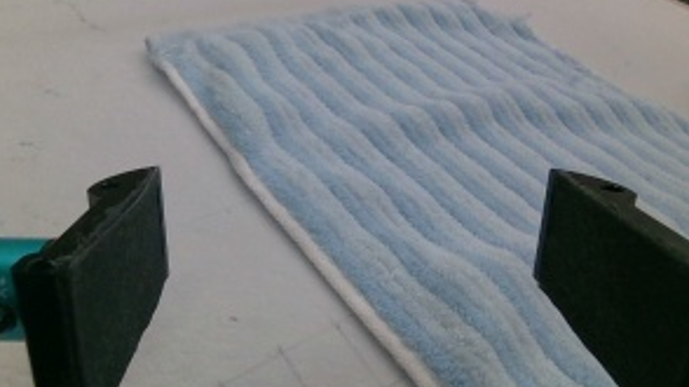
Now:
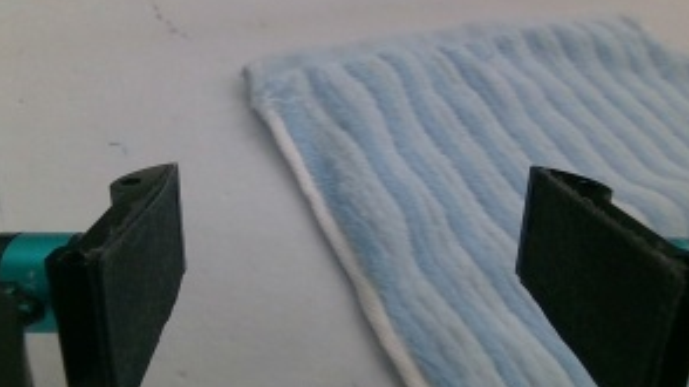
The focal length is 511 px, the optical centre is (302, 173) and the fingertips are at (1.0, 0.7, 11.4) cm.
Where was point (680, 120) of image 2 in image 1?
[502, 57]
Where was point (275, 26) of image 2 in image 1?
[171, 17]
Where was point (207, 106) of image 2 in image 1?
[119, 68]
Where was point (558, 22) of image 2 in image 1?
[403, 2]
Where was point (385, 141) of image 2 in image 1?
[253, 75]
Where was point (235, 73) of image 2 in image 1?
[141, 48]
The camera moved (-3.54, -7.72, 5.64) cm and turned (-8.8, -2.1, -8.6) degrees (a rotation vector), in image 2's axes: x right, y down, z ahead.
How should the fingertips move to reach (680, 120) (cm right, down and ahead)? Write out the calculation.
Match in image 1: (502, 57)
Lens distortion: small
Without the rotation = (502, 57) rotated by (8.8, 2.1, 8.6) degrees = (556, 4)
Parallax in x = 556 - 680 = -124 px
Pixels from centre = 556 - 302 = 254 px
Depth = (focal length * move right - pixels from centre * move ahead) / parallax = (511 * (-3.54) - 254 * 5.64) / (-124) = (-1808.94 - 1432.56) / (-124) = -3241.5 / (-124) = 26.1 cm
Right of the camera ≈ 19.6 cm
Down from the camera ≈ -2.7 cm
Offset = (right, down, depth) - fingertips = (19.6, -2.7, 26.1) - (1.0, 0.7, 11.4) = (18.6, -3.4, 14.7) cm
Is that point where the fingertips would close? no
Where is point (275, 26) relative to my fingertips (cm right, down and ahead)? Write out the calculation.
Match in image 1: (171, 17)
Lens distortion: small
Without the rotation = (171, 17) rotated by (8.8, 2.1, 8.6) degrees = (215, -90)
Parallax in y = -90 - 26 = -116 px
Pixels from centre = -90 - 173 = -263 px
Depth = (focal length * move down - pixels from centre * move ahead) / parallax = (511 * (-7.72) - (-263) * 5.64) / (-116) = (-3944.92 - (-1483.32)) / (-116) = -2461.6 / (-116) = 21.2 cm
Right of the camera = (x - centre x) * depth / focal length = (275 - 302) * 21.2 / 511 = -1.1 cm
Down from the camera = (y - centre y) * depth / focal length = (26 - 173) * 21.2 / 511 = -6.1 cm
Offset = (right, down, depth) - fingertips = (-1.1, -6.1, 21.2) - (1.0, 0.7, 11.4) = (-2.1, -6.8, 9.8) cm
Is that point where the fingertips would close? no
